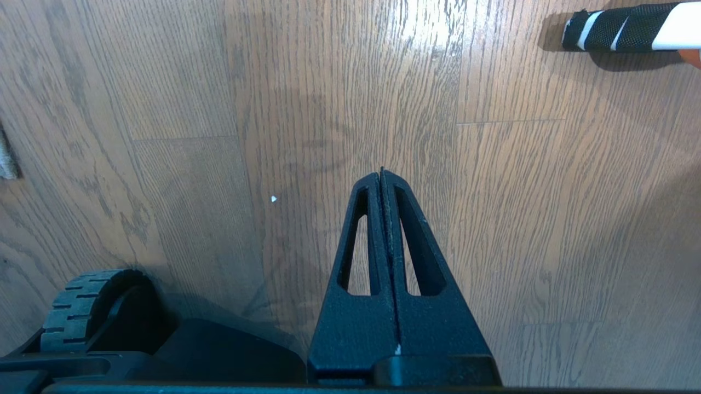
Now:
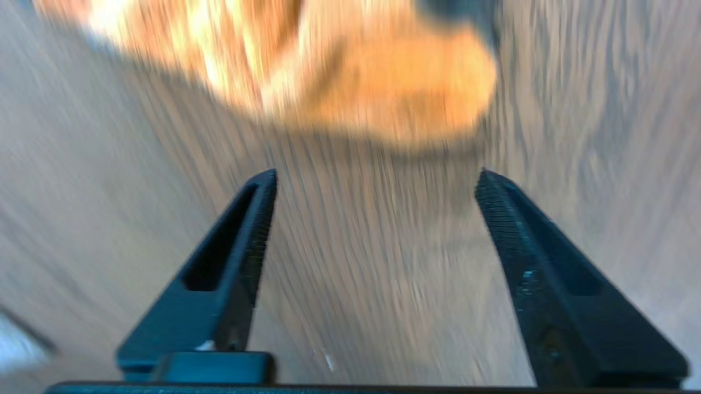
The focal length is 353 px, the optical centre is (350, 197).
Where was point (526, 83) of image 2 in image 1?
out of view
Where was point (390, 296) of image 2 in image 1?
[338, 108]
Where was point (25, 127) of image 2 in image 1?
out of view
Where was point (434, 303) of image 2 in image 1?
[367, 120]
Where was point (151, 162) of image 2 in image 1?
out of view
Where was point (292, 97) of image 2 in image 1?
out of view
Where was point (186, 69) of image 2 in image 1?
out of view
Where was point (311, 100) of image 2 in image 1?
out of view
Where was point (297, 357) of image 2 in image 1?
[255, 180]
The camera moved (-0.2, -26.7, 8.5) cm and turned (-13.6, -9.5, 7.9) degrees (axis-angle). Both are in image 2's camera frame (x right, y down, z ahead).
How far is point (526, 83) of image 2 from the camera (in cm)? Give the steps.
In image 1: out of view, so can't triangulate
Depth ≈ 16.8 cm
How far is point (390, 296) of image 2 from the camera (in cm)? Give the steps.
In image 1: (338, 108)
Lens distortion: small
Corrected for the turn = (338, 108) rotated by (13.6, 9.5, -7.9) degrees = (379, 9)
Disparity in y = 9 - 296 = -287 px
Pixels from centre = 9 - 197 = -188 px
Depth = (focal length × move down - pixels from centre × move ahead) / disparity = (353 × (-26.7) - (-188) × 8.5) / (-287) = (-9425.1 - (-1598)) / (-287) = -7827.1 / (-287) = 27.3 cm
